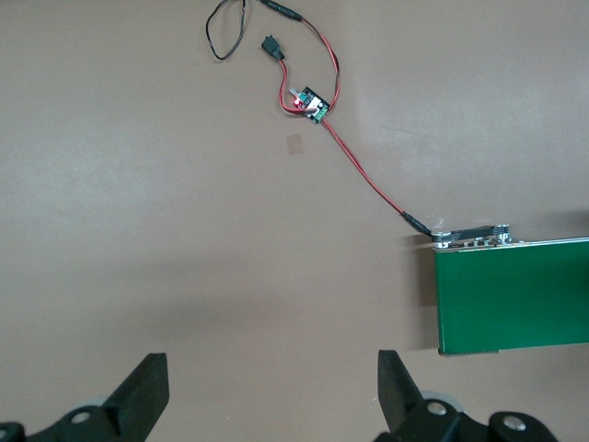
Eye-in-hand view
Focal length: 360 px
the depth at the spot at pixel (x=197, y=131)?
roughly 55.8 cm
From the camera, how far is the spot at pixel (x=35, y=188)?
roughly 57.2 cm
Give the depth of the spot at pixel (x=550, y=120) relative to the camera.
roughly 54.1 cm
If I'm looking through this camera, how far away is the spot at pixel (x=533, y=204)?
roughly 55.4 cm
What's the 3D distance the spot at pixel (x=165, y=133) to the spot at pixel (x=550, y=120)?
roughly 59.6 cm
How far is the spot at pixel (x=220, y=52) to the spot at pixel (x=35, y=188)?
roughly 36.9 cm
